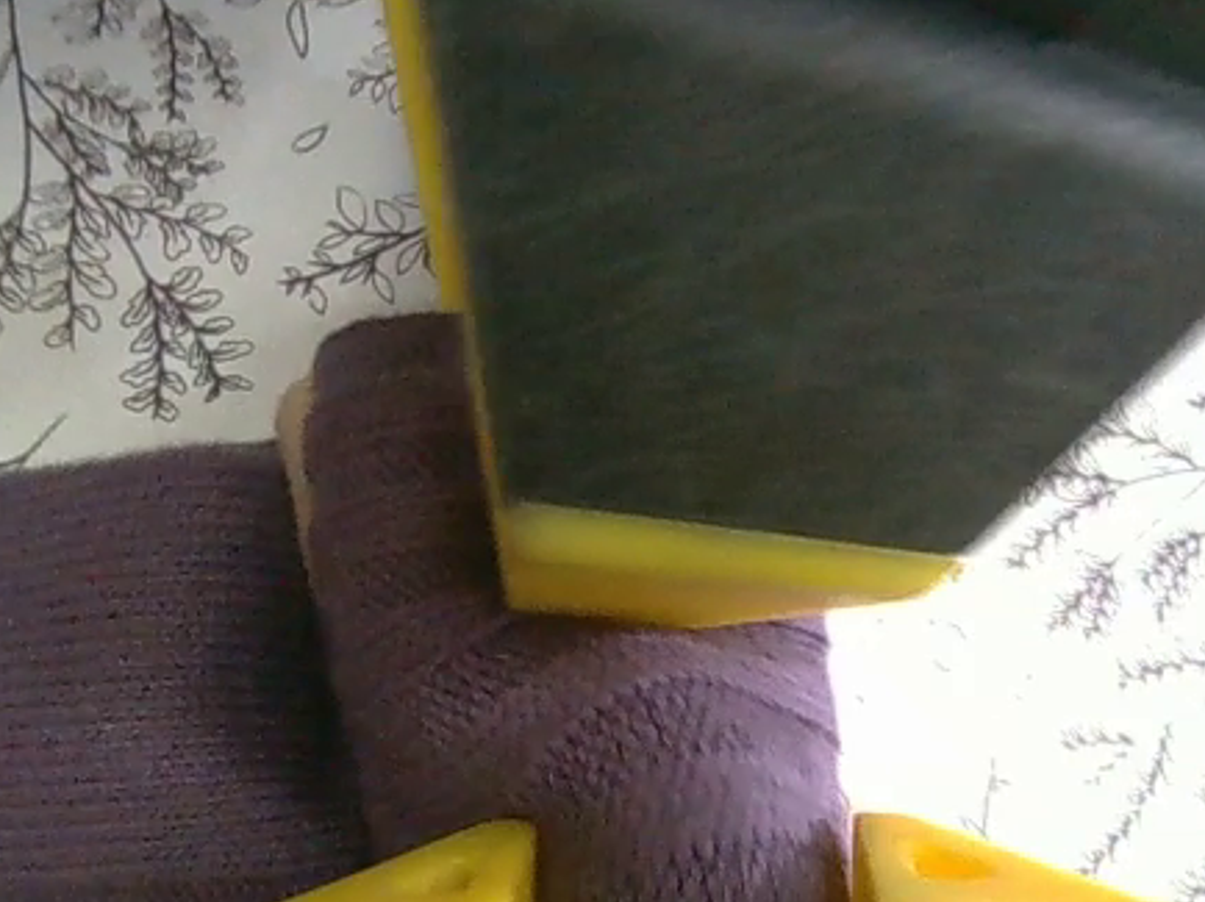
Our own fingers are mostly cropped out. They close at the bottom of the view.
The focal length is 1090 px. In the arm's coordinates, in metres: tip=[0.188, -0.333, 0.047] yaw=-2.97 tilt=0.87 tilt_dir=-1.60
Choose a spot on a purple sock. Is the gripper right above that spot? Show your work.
Purple sock: pixel (664, 753)
Spot straight below the gripper: (693, 872)
Error right in the image ≈ -0.005 m
Error up in the image ≈ 0.009 m
Image right, in the arm's axes = (cos(yaw), sin(yaw)) = (cos(-2.97), sin(-2.97)) = (-0.985, -0.171)
Image up, in the arm's axes = (-sin(yaw), cos(yaw)) = (0.171, -0.985)
Move = error right × image right + error up × image up = -0.005 × (-0.985, -0.171) + 0.009 × (0.171, -0.985) = (0.006, -0.008) m
New position = tip + move = (0.188, -0.333) + (0.006, -0.008) = (0.194, -0.341) m
Distance to move = √(0.006² + (-0.008)²) = 0.010 m
Lined up (within 0.02 m)? 0.010 < 0.02, so yes
